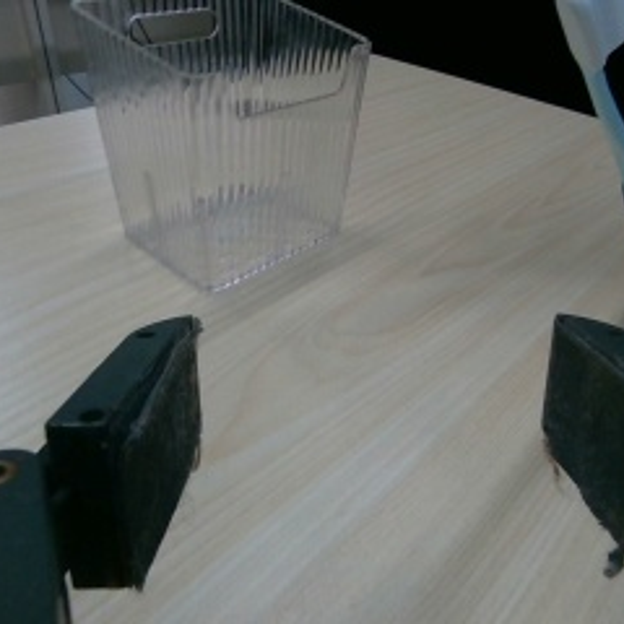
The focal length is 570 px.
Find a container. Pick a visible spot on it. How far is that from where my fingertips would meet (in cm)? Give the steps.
Where the fingertips would meet: pixel (378, 349), depth: about 11.4 cm
Container: pixel (263, 149), depth: about 25.1 cm
Ahead = object depth - fingertip depth = 25.1 - 11.4 = 13.7 cm
Right of the fingertips: about -3.9 cm
Down from the fingertips: about -8.0 cm
Straight-line distance = sqrt(ahead^2 + right^2 + down^2) = sqrt(13.7^2 + (-3.9)^2 + (-8.0)^2) = 16.3 cm
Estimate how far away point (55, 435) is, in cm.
6.5
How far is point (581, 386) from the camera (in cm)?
8.9
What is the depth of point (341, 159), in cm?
29.7
